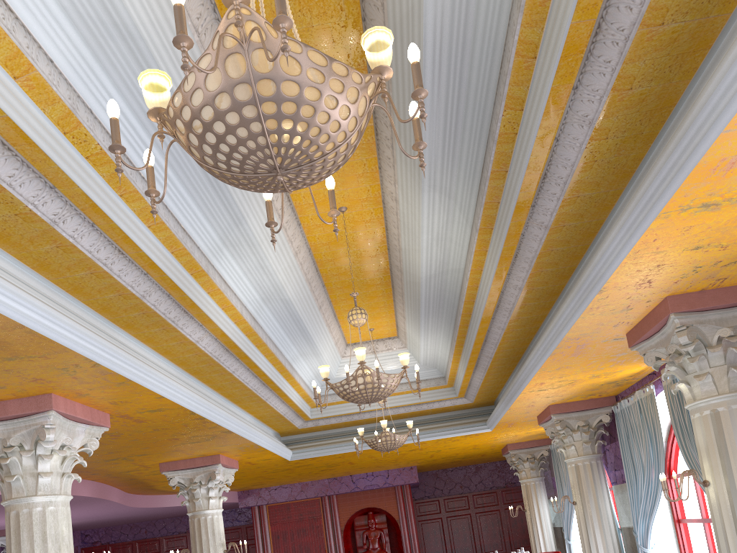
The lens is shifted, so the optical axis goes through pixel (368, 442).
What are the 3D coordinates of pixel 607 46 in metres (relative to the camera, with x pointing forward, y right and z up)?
(3.09, 1.20, 1.98)

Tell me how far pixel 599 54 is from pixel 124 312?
4092mm

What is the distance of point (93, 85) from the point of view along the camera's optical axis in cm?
353

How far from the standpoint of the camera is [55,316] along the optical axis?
422cm

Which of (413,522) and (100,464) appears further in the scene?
(413,522)

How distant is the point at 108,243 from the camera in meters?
4.36

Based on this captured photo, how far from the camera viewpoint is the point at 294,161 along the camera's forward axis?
209cm

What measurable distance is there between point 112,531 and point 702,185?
19.4 metres

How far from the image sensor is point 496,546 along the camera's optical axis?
18.5 metres

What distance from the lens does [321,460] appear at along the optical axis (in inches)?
506

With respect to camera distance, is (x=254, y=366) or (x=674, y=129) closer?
(x=674, y=129)

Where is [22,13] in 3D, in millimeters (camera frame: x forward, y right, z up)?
(2969, -1666, 2065)

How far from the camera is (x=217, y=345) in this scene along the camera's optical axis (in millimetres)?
6797

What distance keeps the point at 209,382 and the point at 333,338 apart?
259cm

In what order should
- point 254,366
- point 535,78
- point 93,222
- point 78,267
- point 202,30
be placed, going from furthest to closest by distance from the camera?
point 254,366 > point 78,267 > point 93,222 > point 202,30 > point 535,78

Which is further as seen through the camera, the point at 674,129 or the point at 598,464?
the point at 598,464

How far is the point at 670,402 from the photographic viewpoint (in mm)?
7718

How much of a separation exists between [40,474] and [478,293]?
483cm

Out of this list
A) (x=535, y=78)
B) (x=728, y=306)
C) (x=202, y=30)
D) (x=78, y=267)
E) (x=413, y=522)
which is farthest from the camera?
(x=413, y=522)

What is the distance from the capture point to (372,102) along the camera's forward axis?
83.9 inches

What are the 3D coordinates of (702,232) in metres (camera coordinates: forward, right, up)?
(4.02, 2.18, 1.37)

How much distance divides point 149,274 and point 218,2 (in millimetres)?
1980

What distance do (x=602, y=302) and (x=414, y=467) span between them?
11774 millimetres
